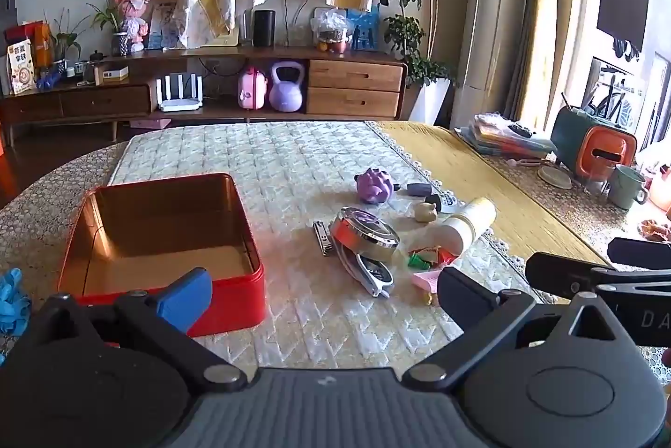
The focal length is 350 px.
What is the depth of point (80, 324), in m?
0.071
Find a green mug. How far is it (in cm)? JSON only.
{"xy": [627, 184], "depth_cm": 53.4}
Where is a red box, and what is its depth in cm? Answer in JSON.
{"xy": [135, 234], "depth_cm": 37.5}
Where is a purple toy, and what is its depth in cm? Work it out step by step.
Pixel: (374, 186)
Endpoints: (356, 187), (393, 185)
Apparent span = √((393 − 356)² + (187 − 185)²) = 37 px
True span ≈ 5.2 cm
Depth = focal length × true span / apparent span = 350 × 5.2 / 37 = 49.2 cm
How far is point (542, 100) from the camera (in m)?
1.604
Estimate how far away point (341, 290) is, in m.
0.343
